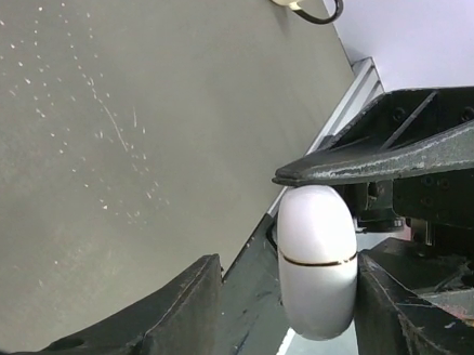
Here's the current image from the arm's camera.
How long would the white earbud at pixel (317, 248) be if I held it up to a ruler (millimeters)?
44 mm.
